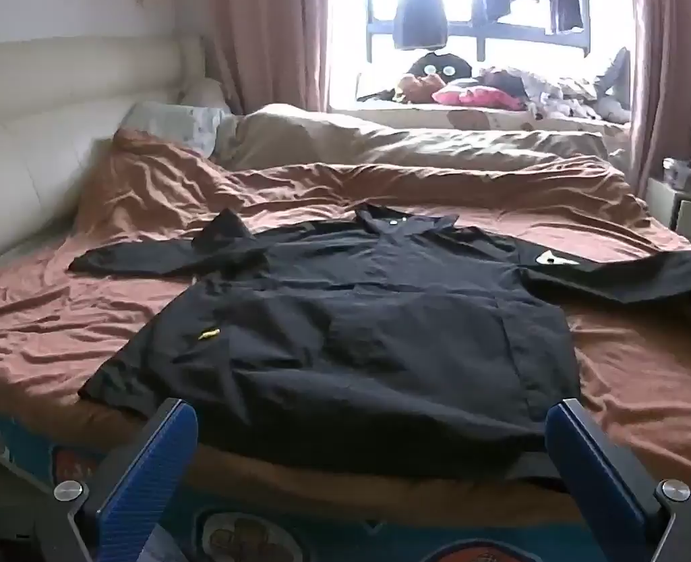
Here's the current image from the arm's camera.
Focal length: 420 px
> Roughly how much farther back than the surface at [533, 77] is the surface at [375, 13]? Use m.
0.62 meters
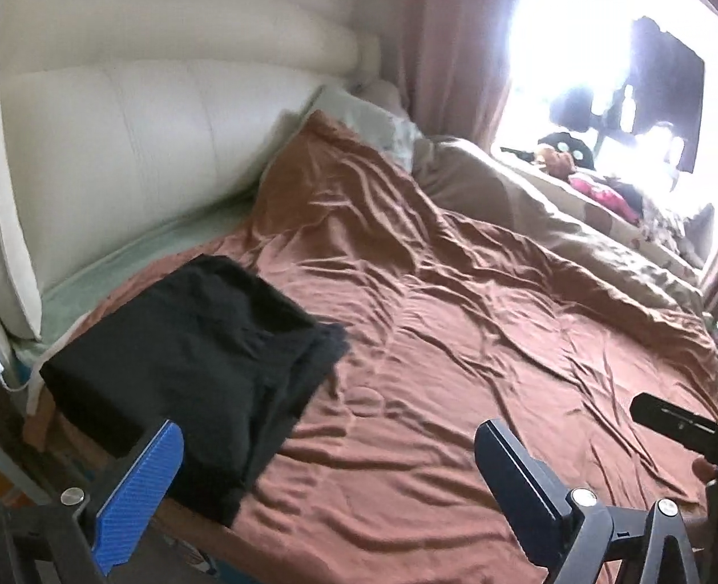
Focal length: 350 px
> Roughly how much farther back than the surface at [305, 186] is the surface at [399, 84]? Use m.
0.66 meters
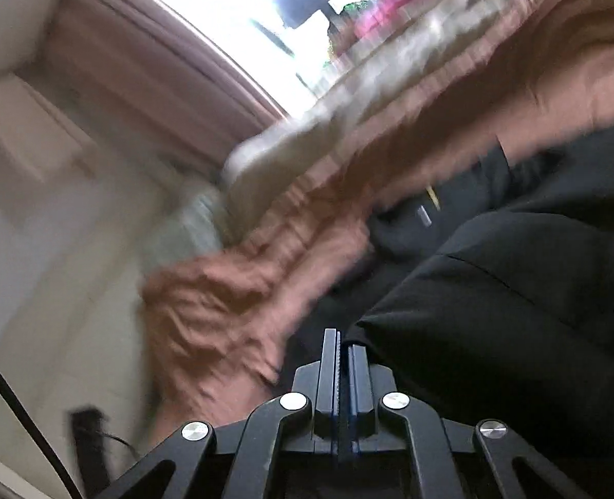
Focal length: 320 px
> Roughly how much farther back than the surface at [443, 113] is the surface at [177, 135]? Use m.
0.96 meters
